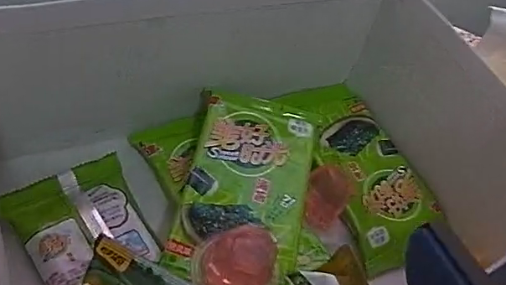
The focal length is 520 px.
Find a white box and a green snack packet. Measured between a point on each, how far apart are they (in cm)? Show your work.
White box: at (60, 81), depth ≈ 28.3 cm
Green snack packet: at (255, 146), depth ≈ 30.4 cm
Offset across the image ≈ 11.8 cm
Depth offset = 30.4 - 28.3 = 2.1 cm
Straight-line distance = √(offset across the image² + depth offset²) = √(11.8² + 2.1²) = 12.0 cm
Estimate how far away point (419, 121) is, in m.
0.341
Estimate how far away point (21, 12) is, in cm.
24.5
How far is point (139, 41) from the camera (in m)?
0.287
